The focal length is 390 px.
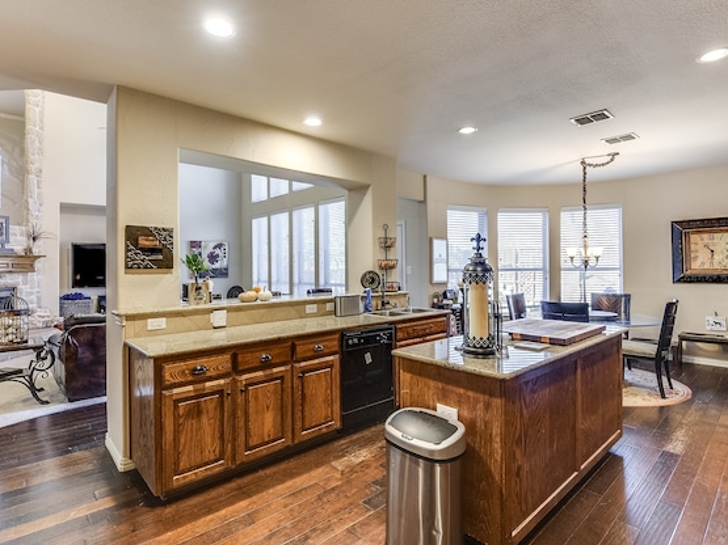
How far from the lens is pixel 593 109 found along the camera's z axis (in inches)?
134

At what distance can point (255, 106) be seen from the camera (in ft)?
10.6

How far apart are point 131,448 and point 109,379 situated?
60cm

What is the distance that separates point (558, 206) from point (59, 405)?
7.47 metres

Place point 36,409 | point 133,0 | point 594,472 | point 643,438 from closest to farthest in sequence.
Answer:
point 133,0, point 594,472, point 643,438, point 36,409

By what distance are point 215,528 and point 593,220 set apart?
682 cm

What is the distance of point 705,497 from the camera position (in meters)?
2.45

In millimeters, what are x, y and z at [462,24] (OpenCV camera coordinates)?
(536, -1358, 2148)

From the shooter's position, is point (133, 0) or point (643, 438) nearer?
point (133, 0)

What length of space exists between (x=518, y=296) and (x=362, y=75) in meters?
4.28

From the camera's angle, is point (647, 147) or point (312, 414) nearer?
point (312, 414)

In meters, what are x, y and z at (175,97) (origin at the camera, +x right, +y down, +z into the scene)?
(-1.47, -1.36, 3.03)

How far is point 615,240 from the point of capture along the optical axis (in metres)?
6.46

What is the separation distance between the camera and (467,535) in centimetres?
202

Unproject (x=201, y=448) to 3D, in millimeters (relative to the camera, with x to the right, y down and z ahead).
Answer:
(-1031, 1117, 2481)

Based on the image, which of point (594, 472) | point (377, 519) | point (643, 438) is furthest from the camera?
point (643, 438)

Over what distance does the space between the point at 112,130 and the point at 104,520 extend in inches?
103

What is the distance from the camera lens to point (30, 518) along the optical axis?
2223 mm

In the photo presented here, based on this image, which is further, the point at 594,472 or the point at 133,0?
the point at 594,472

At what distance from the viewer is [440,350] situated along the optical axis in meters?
2.32

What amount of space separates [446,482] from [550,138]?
3763 mm

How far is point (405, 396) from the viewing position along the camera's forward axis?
7.57 ft

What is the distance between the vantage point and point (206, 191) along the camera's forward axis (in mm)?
9572
